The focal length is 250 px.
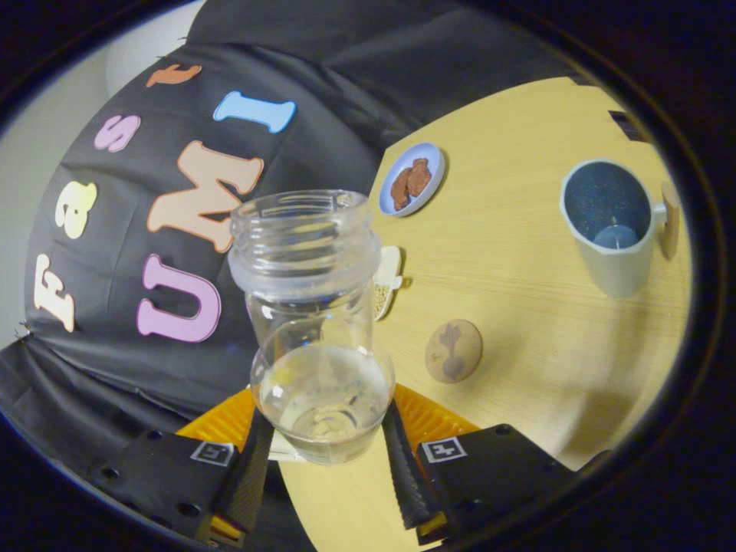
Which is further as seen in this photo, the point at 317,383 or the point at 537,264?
the point at 537,264

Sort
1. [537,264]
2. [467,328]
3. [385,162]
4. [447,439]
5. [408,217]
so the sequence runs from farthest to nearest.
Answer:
[385,162] > [408,217] > [467,328] > [537,264] > [447,439]

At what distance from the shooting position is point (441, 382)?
0.275 m

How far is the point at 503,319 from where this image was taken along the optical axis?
25.3 centimetres

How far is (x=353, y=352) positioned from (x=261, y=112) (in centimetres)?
93.5

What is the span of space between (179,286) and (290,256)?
0.720 metres

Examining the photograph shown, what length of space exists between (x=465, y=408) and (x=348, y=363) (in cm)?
22.4

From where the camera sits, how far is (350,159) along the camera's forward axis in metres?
0.743

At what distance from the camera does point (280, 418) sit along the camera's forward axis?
8.7 centimetres

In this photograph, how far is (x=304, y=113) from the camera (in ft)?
2.245

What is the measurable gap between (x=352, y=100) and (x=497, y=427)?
1.111m

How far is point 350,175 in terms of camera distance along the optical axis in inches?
29.46

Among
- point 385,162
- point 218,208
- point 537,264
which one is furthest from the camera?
point 385,162

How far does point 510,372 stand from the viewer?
0.214 metres

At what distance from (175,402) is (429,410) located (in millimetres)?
891

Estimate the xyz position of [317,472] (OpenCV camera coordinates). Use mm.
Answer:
(-76, 431, 328)

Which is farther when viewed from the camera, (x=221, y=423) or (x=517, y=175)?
(x=517, y=175)

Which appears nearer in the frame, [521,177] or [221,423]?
[221,423]

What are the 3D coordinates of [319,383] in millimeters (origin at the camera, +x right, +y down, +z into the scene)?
(-18, 48, 89)

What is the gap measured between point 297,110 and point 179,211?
0.565 m

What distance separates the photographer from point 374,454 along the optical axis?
0.276 m

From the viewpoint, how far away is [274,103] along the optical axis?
0.644 meters

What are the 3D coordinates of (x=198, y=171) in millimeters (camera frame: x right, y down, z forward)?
(-491, -375, 568)
